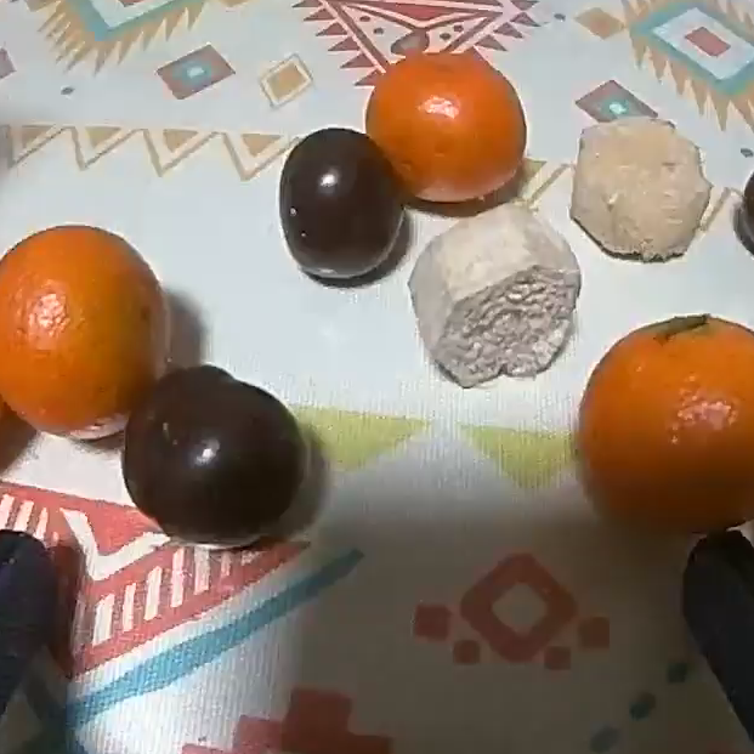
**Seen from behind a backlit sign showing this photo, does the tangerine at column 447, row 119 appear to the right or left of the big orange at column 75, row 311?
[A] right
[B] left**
[B]

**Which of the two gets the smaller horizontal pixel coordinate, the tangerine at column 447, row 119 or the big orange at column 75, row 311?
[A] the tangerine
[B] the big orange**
[B]

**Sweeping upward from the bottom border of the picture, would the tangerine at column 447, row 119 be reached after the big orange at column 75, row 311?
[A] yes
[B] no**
[A]

